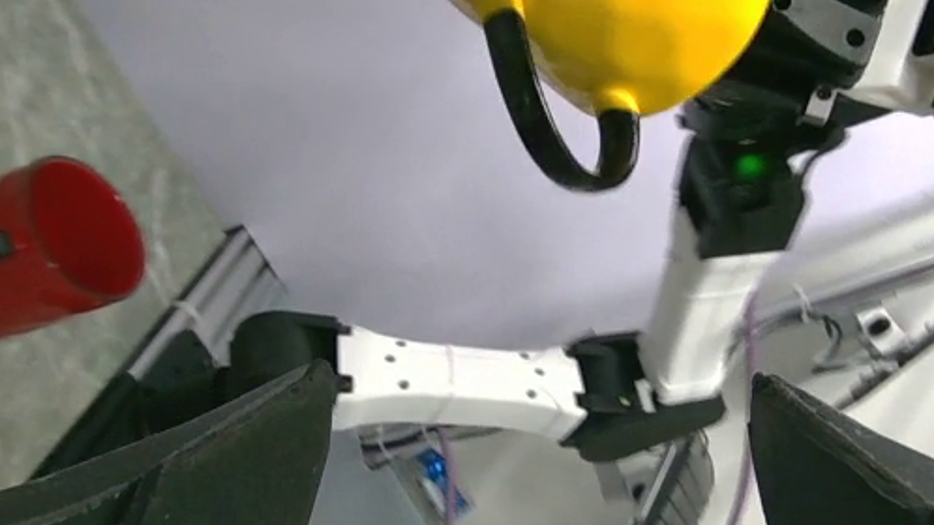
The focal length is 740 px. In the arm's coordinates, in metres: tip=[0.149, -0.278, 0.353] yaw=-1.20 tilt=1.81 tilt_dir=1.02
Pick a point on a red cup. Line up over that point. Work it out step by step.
Red cup: at (21, 254)
Where the gripper would land: left of the image
Gap right in the image ~ -0.099 m, ignoring height (the point only appears right of the landing spot because of the viewpoint)
Gap up in the image ~ 0.224 m
Image right, in the arm's axes = (cos(yaw), sin(yaw)) = (cos(-1.20), sin(-1.20)) = (0.362, -0.932)
Image up, in the arm's axes = (-sin(yaw), cos(yaw)) = (0.932, 0.362)
Move = gap right * image right + gap up * image up = -0.099 * (0.362, -0.932) + 0.224 * (0.932, 0.362) = (0.173, 0.173) m
Target = tip + move = (0.149, -0.278) + (0.173, 0.173) = (0.322, -0.105) m
Length of the move = sqrt(0.173**2 + 0.173**2) = 0.245 m
Lined up to begin with (within 0.02 m)? 0.245 >= 0.02, so no
